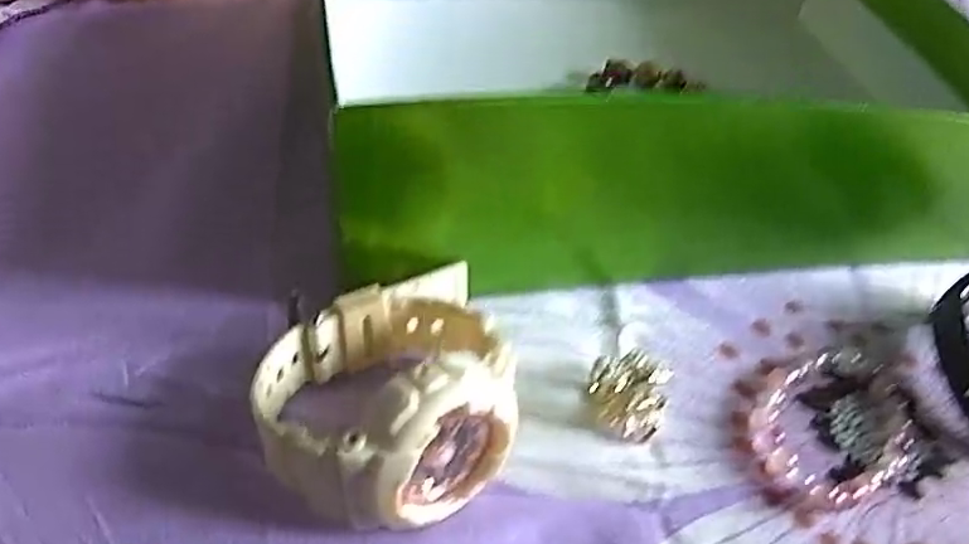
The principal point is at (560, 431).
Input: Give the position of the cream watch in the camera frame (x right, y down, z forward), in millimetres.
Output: (-29, 10, 170)
